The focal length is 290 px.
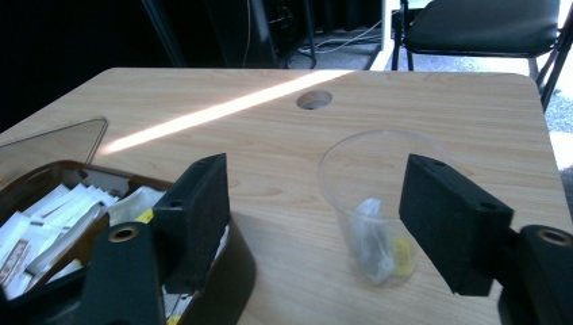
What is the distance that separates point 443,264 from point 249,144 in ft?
0.97

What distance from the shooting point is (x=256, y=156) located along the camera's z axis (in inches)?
13.30

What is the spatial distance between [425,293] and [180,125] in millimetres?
364

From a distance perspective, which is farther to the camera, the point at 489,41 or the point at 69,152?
the point at 489,41

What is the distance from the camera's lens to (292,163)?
0.32 metres

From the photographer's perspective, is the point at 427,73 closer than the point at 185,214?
No

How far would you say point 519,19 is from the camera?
2.660 feet

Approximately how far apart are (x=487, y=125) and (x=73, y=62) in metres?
1.39

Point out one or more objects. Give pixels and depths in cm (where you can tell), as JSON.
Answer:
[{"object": "wooden table", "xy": [420, 110], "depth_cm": 33.9}, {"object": "small packet", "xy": [379, 244]}, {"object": "clear plastic cup", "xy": [379, 203]}]

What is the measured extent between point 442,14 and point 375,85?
763 mm

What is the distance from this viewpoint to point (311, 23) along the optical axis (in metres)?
1.75

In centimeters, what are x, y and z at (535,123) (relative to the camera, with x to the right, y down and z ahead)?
(24.7, -3.8, 28.8)

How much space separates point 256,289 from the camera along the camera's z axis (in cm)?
22.2

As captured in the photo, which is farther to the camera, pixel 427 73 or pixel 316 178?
pixel 427 73

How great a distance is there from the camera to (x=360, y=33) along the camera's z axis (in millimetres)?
1987

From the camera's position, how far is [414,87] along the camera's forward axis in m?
0.38

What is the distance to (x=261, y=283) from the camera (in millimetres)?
224

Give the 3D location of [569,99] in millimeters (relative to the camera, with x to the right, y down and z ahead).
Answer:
(1104, -244, 1139)
